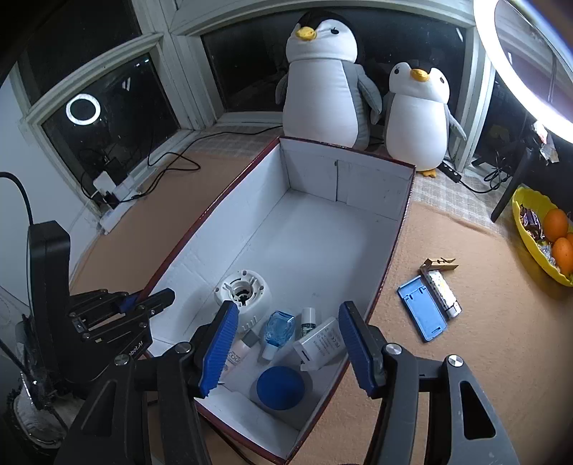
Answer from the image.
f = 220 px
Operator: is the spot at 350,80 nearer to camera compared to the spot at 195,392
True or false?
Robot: false
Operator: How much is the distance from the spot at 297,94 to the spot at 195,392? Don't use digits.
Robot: forty-three centimetres
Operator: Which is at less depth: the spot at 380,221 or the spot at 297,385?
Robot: the spot at 297,385
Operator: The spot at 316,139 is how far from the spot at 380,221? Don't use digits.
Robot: nineteen centimetres
